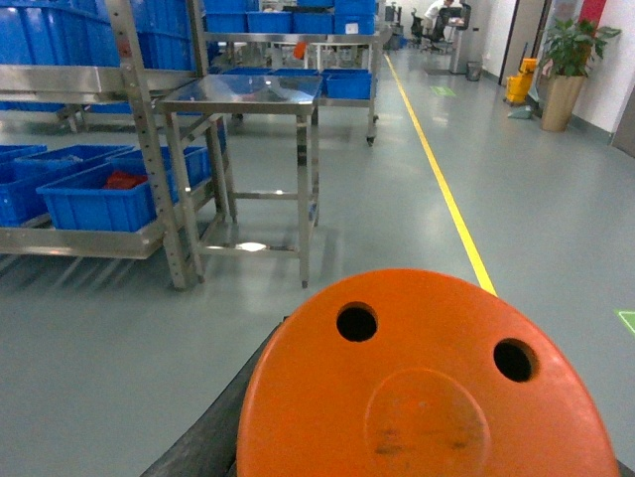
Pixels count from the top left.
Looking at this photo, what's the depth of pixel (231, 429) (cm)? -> Around 7.7 cm.
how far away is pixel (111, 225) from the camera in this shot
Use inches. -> Its depth is about 56.9 in.
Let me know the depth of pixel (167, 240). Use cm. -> I'd say 158.6 cm.
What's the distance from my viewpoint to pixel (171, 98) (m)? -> Maybe 1.407 m.
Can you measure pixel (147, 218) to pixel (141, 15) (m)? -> Straight line: 0.775 m.
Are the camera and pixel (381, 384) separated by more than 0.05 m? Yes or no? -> Yes.
